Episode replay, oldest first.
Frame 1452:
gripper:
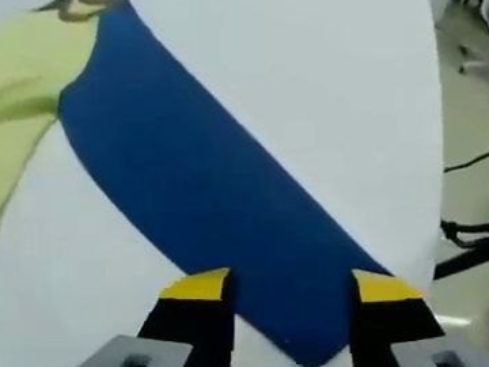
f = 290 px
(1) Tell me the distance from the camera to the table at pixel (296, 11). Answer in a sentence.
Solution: From where the picture was taken, the table at pixel (296, 11) is about 12.8 inches away.
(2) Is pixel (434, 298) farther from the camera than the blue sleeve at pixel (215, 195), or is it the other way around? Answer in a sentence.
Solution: From the camera's viewpoint, the farther of pixel (434, 298) and the blue sleeve at pixel (215, 195) is pixel (434, 298).
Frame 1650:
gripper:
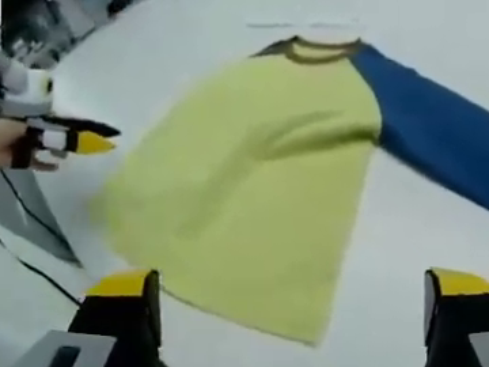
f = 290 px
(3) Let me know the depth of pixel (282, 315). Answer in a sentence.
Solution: Pixel (282, 315) has a depth from the camera of 8.6 inches.
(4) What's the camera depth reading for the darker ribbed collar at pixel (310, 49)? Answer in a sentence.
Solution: From the viewpoint of this photo, the darker ribbed collar at pixel (310, 49) is 16.9 inches away.
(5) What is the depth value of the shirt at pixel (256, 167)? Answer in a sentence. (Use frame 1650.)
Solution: The depth of the shirt at pixel (256, 167) is 12.6 inches.
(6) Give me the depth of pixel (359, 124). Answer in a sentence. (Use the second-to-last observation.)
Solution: The estimated depth of pixel (359, 124) from the camera is 9.4 inches.
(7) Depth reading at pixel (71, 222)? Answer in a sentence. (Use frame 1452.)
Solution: In camera coordinates, pixel (71, 222) has a depth of 7.6 inches.
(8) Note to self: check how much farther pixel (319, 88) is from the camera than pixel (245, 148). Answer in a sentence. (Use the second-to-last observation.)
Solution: Measured from the camera, pixel (319, 88) sits behind pixel (245, 148) by 1.4 inches.
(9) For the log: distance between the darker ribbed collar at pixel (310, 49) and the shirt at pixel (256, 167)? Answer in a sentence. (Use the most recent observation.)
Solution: In the real scene, the darker ribbed collar at pixel (310, 49) and the shirt at pixel (256, 167) are separated by 9.8 inches, point to point.
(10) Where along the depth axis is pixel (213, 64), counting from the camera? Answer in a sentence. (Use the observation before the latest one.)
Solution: The distance between the camera and pixel (213, 64) comes out to 10.6 inches.
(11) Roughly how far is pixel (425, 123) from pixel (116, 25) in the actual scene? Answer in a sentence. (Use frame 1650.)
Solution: Measured point to point, pixel (425, 123) and pixel (116, 25) are 69.1 inches apart.
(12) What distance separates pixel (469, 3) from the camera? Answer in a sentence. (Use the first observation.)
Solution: Looking through the camera, pixel (469, 3) is about 85.8 inches away.
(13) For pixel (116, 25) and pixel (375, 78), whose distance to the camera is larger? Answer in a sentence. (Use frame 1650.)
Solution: Between pixel (116, 25) and pixel (375, 78), the one lying at greater depth is pixel (116, 25).
